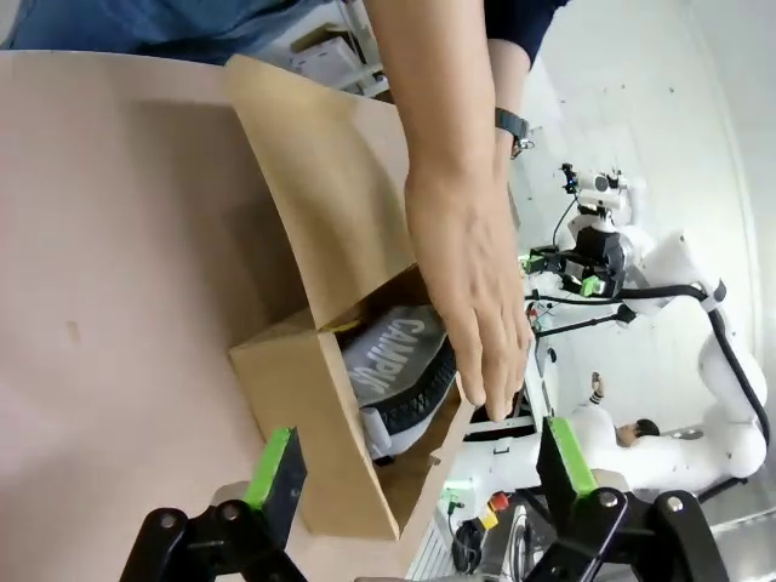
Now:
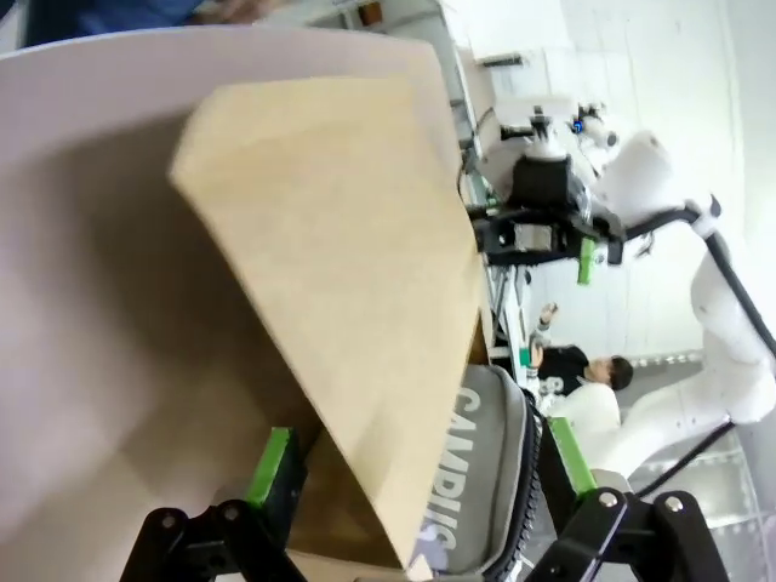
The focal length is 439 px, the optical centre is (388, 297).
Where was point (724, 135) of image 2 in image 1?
[731, 192]
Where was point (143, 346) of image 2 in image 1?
[187, 201]
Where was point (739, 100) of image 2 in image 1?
[740, 154]
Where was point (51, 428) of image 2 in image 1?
[131, 210]
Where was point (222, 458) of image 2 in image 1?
[219, 286]
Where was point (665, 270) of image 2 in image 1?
[689, 337]
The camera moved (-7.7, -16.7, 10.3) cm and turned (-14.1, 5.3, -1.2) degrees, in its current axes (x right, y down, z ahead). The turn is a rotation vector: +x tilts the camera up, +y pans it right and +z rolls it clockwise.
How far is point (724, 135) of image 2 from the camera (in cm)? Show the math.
Match in image 1: (731, 192)
Lens distortion: too large to triangulate
Depth by eye ≈ 228.4 cm
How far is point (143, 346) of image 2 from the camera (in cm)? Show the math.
Match in image 1: (187, 201)
Lens distortion: too large to triangulate
Depth by eye ≈ 16.0 cm
